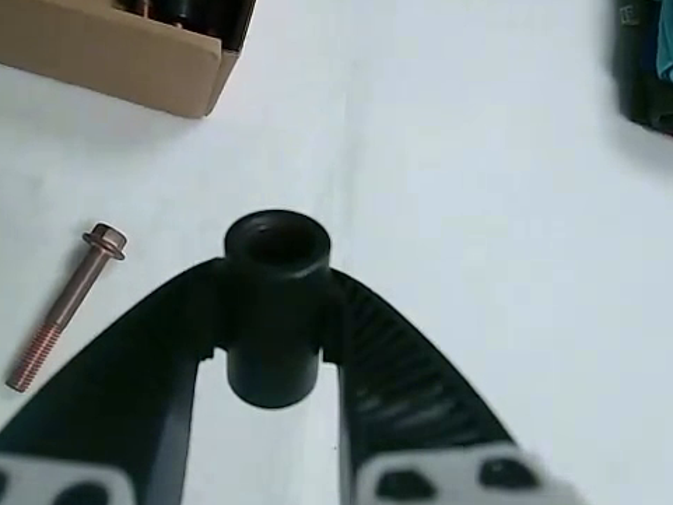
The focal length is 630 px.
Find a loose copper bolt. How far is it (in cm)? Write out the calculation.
Location: (66, 304)
Endpoints: (28, 388), (113, 228)
Size in the image = √((113 - 28)² + (388 - 228)²) = 181 px
True size ≈ 7.1 cm
Distance from the camera = focal length · true size / size in the image = 630 · 7.1 / 181 = 24.7 cm
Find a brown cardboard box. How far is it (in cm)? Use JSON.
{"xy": [46, 30], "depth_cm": 26.5}
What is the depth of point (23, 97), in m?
0.297
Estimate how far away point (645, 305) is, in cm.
34.4
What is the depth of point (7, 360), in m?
0.257
